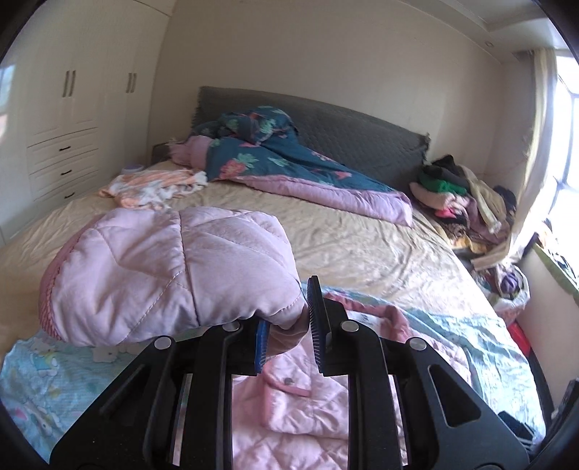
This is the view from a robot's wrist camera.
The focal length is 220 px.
Estimate the camera's range to the teal floral quilt at (289, 159). Reply in plain English.
Answer:
The camera is 131.0 cm from the teal floral quilt at (289, 159).
Locate the grey headboard and estimate the distance from the camera (centimeters).
Answer:
(362, 133), 172.0 cm
Please determine how far apart pixel (203, 166) and pixel (203, 347) are. Reply in plain English.
Answer:
It comes to 130.4 cm.
